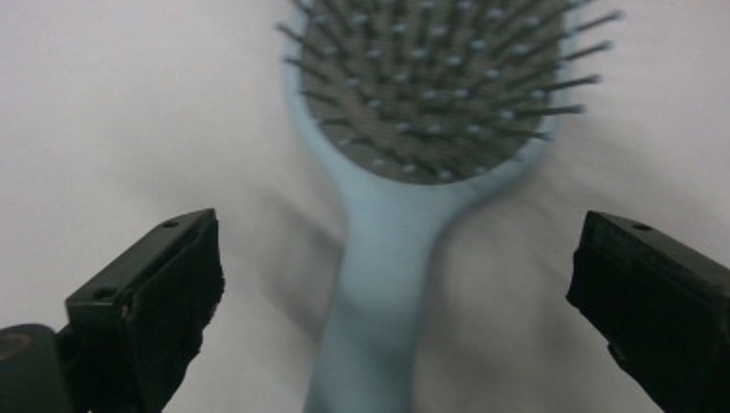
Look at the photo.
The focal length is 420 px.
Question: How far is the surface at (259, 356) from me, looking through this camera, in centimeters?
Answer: Approximately 11.7 cm.

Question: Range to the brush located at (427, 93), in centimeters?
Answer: 8.5 cm, roughly.

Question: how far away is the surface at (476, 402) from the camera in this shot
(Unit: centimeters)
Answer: 11.5 cm.

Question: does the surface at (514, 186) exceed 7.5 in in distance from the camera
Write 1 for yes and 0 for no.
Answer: 0

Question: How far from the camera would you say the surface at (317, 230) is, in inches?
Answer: Maybe 4.7 in.

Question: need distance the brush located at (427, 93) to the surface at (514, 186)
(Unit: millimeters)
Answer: Straight line: 47 mm.

